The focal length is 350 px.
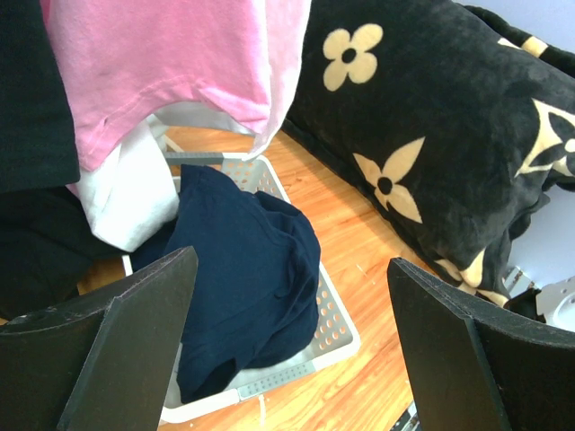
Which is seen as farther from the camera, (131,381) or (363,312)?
(363,312)

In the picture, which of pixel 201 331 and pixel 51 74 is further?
pixel 201 331

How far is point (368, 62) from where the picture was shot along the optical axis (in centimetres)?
54.5

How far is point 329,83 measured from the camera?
585mm

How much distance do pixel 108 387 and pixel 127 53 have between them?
20.3 centimetres

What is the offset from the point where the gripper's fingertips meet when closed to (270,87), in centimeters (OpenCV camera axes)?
(-1.4, -10.9, 9.2)

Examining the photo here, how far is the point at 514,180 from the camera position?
1.611 feet

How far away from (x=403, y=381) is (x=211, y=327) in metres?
0.289

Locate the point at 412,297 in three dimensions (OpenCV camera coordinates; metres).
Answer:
(0.041, 0.027, 0.118)

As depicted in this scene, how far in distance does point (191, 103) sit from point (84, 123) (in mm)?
81

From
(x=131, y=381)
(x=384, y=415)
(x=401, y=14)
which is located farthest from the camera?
(x=401, y=14)

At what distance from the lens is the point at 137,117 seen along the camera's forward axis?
25.3 centimetres

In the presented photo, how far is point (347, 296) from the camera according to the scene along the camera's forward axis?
1.675ft

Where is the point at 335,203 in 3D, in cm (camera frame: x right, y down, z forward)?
(7.7, -2.8, 63.4)

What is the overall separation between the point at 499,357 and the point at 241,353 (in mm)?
294

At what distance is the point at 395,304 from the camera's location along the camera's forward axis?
13.7 cm

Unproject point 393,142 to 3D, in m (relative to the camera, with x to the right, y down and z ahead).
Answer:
(0.157, -0.120, 0.549)

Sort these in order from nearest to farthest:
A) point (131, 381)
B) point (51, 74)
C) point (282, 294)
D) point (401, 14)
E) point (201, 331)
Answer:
point (131, 381) → point (51, 74) → point (201, 331) → point (282, 294) → point (401, 14)

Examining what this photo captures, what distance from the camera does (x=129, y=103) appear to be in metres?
0.243

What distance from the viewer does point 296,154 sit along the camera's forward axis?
68.1 cm

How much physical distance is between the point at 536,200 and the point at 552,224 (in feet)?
0.548

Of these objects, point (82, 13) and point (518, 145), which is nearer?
point (82, 13)

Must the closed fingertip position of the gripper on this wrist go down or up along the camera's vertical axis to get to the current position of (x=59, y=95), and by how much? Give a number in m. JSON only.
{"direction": "up", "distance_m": 0.081}

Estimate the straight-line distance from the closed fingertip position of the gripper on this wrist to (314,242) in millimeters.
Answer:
252

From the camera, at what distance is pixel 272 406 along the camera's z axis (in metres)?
0.376

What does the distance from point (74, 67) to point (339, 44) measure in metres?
0.462

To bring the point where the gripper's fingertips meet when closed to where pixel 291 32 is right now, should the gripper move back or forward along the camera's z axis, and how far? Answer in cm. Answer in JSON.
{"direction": "forward", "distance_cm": 7.0}
